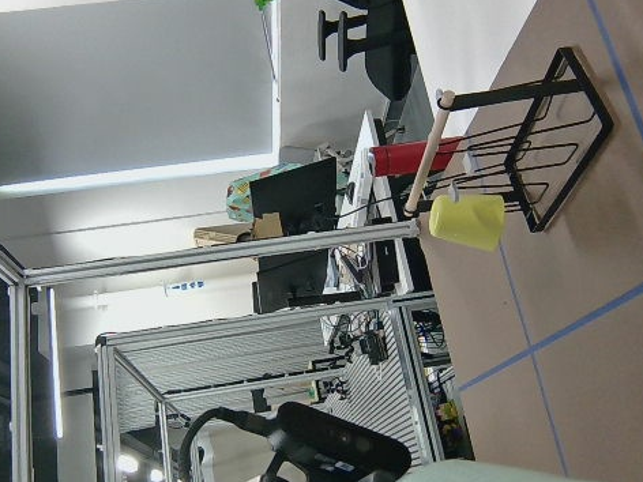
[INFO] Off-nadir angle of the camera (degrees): 83
